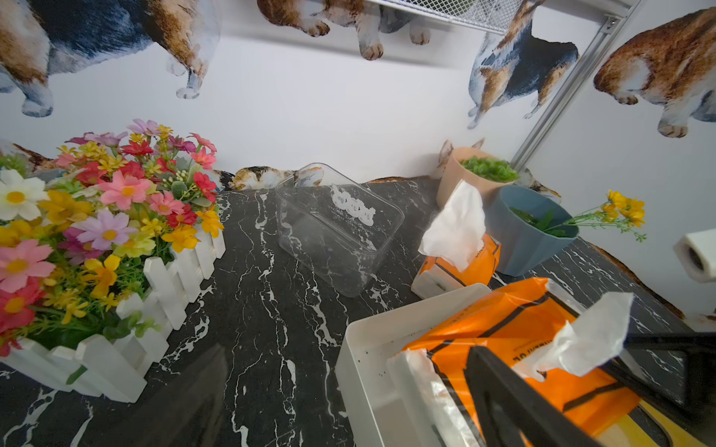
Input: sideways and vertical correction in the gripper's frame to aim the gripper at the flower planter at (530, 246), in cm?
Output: Right 30.3 cm, down 13.9 cm
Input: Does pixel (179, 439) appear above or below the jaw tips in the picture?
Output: Below
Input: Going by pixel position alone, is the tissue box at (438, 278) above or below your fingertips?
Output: Above
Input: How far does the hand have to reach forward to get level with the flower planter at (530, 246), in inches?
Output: 11.5 in
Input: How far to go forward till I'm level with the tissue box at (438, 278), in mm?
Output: 236 mm
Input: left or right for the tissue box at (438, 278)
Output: Right
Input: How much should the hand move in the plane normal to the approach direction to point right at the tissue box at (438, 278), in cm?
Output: Right 13.4 cm, down 15.8 cm
